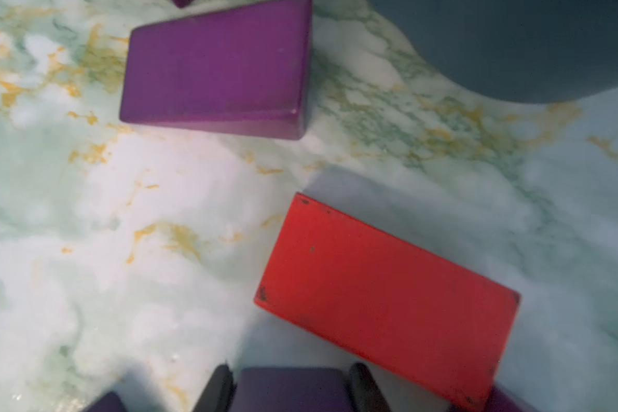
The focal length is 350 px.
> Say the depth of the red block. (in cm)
8.8 centimeters
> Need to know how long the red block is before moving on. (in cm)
6.1 centimeters
